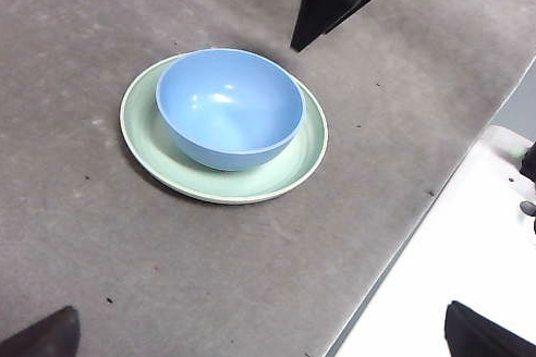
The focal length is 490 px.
How far do the fingertips need to slide left or right to match up with the green plate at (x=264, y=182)? Measure in m. Answer: Left 0.001 m
L/R offset to the blue bowl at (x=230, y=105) from the tips? Measure in m. Answer: Left 0.036 m
tcp to the green plate along the approach axis, how far
Measure in m. Answer: 0.331 m
How much further along its pointing direction must the tool tip go to reach the level of the blue bowl? Measure in m. Answer: 0.402 m
